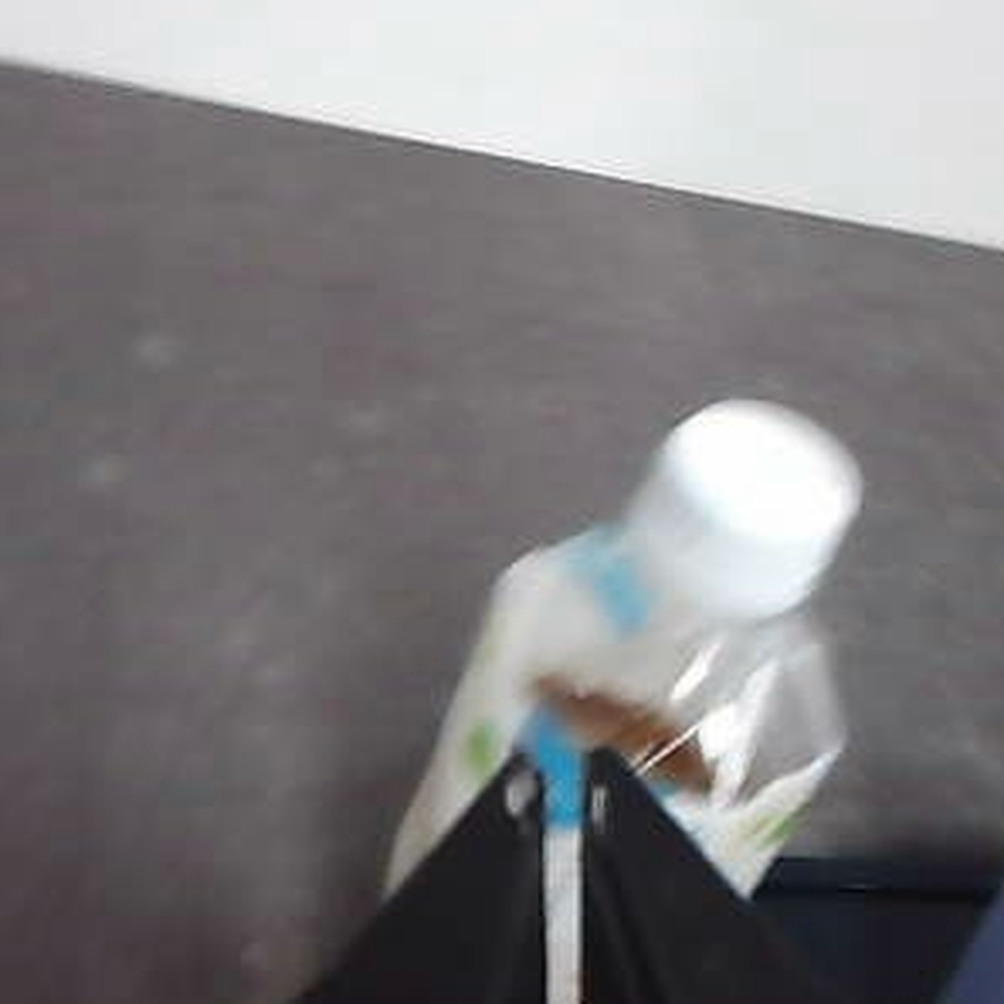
**Question:** Planning a pinch grasp on the white cap @ 737,513: how wide is it, in cm? Answer in a sentence.
**Answer:** I'd say 3.1 centimeters.

**Question:** Estimate the distance between the camera and the bottle @ 656,639. (in cm) Answer in a sentence.
**Answer:** I'd estimate 24.2 centimeters.

**Question:** which is deeper the tray @ 883,927 or the white cap @ 737,513
Tell me briefly.
**Answer:** Probably the tray.

**Question:** The tray @ 883,927 to the bottle @ 656,639, how far, in cm? Tell me briefly.
**Answer:** Straight line: 25.7 centimeters.

